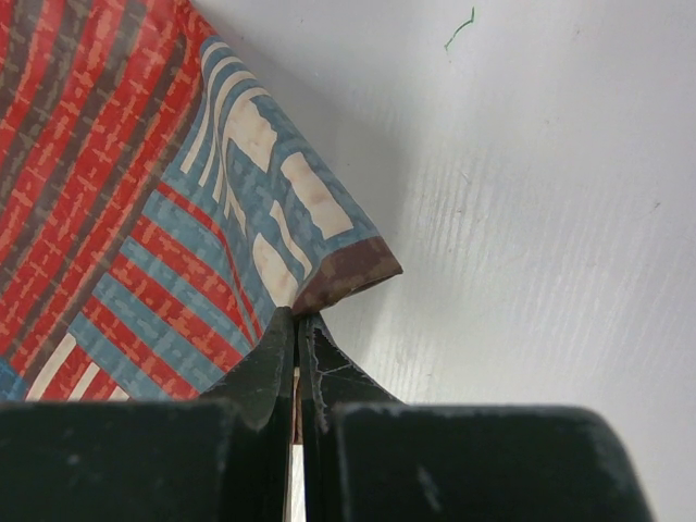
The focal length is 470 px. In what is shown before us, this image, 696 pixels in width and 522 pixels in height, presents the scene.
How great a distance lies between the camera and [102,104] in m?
0.201

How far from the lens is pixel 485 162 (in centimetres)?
20.0

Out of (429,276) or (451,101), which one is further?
(429,276)

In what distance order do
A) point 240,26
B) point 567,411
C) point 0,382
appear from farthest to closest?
1. point 0,382
2. point 240,26
3. point 567,411

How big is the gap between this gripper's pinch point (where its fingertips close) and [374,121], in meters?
0.094

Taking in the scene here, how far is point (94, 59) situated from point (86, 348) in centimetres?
14.1

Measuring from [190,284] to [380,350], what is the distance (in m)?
0.096

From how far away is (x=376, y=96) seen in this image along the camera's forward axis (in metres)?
0.194

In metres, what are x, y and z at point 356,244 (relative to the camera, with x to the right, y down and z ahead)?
(0.002, -0.005, 0.135)

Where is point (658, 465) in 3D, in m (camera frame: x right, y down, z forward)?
(0.147, 0.097, 0.237)

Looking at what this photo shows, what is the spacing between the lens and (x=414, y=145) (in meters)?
0.199

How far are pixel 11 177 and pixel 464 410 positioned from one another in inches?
9.80

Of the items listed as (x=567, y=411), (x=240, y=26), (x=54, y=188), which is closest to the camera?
(x=567, y=411)

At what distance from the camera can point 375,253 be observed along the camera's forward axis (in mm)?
136

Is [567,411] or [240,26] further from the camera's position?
[240,26]

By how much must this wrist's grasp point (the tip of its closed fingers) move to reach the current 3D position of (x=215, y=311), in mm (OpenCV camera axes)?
(-47, 7, 70)

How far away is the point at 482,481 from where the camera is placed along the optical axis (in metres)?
0.032

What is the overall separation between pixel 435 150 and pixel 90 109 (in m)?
0.154

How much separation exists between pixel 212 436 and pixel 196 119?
0.194 m

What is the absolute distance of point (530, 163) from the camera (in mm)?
199

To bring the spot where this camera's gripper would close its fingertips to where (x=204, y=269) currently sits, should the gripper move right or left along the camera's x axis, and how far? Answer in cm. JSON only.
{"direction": "left", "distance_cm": 5.1}

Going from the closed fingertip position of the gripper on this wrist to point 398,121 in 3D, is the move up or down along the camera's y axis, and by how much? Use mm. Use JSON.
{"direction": "up", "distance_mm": 75}

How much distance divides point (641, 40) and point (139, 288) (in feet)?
0.764

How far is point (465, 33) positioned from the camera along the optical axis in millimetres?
186

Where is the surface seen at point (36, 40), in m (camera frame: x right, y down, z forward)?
(-0.135, -0.096, 0.191)

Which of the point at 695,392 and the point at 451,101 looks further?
the point at 695,392

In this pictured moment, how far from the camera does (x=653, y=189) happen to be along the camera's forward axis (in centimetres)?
19.9
